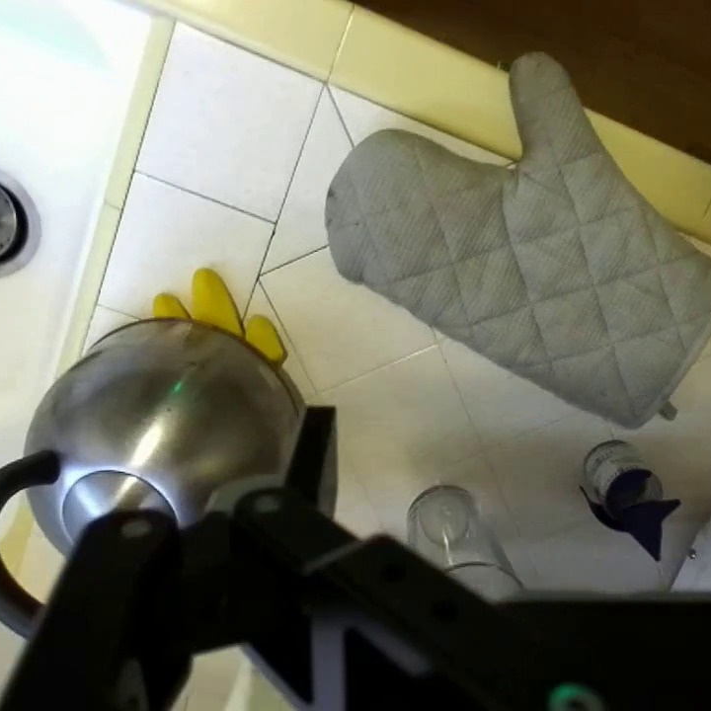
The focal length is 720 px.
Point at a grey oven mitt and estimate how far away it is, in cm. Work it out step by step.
Location: (528, 255)
Endpoints: (471, 346), (594, 130)
Span in pixels = √((594 − 471)² + (346 − 130)²) = 249 px
Real span ≈ 17.8 cm
Depth = focal length × real span ÷ span in pixels = 720 × 17.8 ÷ 249 = 51.5 cm
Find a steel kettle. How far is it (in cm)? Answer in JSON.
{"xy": [164, 421], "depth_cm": 46.0}
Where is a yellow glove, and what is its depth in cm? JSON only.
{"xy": [212, 299], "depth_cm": 54.4}
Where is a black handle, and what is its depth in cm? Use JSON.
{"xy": [28, 472], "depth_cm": 43.6}
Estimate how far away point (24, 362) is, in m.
0.587
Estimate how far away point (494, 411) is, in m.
0.614
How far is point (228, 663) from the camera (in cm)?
64.7
